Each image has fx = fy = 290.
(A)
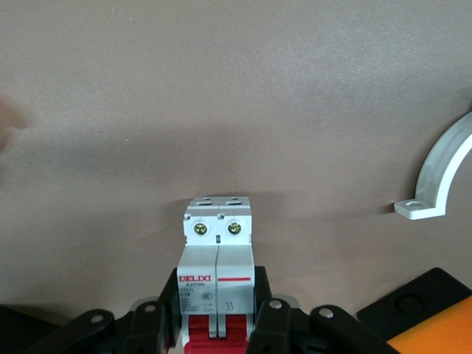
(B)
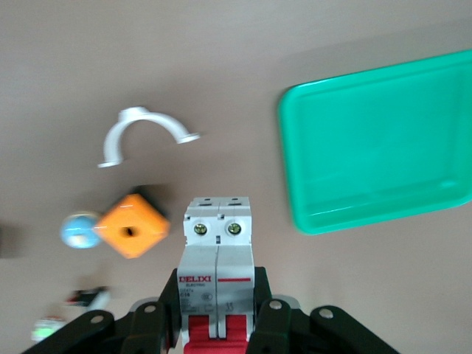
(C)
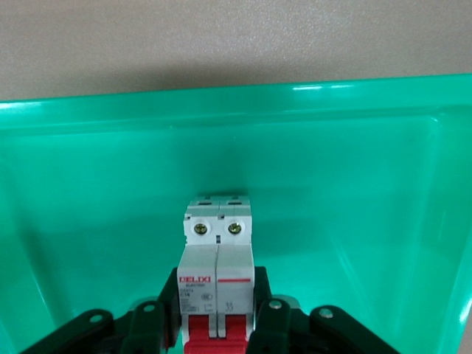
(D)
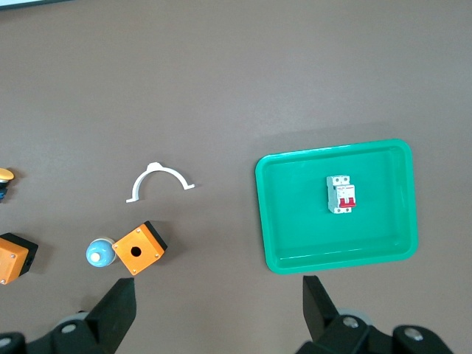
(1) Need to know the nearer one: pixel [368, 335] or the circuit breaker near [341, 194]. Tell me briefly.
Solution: Should be pixel [368, 335].
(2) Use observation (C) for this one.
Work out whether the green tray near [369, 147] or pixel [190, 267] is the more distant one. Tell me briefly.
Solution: The green tray near [369, 147].
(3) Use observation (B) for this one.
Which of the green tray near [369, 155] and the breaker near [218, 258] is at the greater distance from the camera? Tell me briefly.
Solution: The green tray is the farther one.
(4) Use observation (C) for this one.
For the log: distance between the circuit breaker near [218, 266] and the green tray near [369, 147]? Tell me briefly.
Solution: They're about 11.5 centimetres apart.
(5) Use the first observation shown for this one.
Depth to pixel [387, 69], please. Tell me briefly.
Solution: It's 17.2 centimetres away.
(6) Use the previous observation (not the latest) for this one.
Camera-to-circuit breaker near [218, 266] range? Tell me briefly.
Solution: Approximately 13.5 centimetres.
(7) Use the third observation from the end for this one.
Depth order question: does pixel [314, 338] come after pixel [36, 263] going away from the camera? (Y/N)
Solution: N
